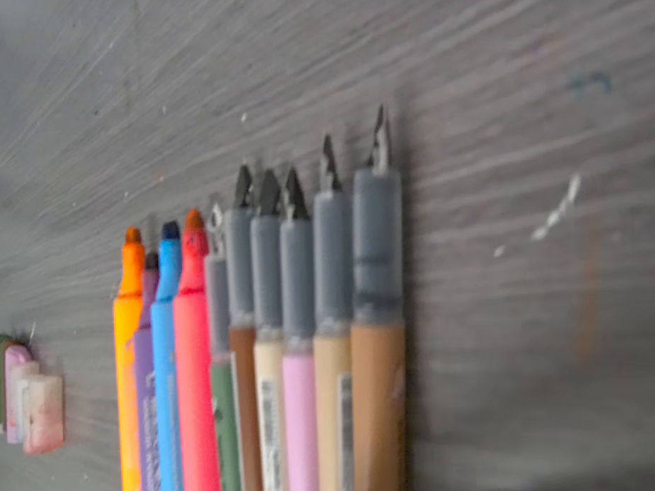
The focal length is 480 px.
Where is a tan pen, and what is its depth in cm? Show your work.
Pixel: (376, 189)
Endpoints: (352, 408), (404, 407)
Size in the image = √((404 - 352)² + (408 - 407)²) = 52 px
Physical size ≈ 1.1 cm
Depth = focal length × physical size / size in the image = 480 × 1.1 / 52 = 10.2 cm
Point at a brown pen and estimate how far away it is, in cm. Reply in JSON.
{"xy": [239, 216], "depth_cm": 13.3}
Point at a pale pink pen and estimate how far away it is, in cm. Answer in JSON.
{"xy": [296, 231], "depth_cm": 11.7}
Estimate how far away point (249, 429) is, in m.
0.131
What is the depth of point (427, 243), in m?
0.103
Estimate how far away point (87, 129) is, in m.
0.233
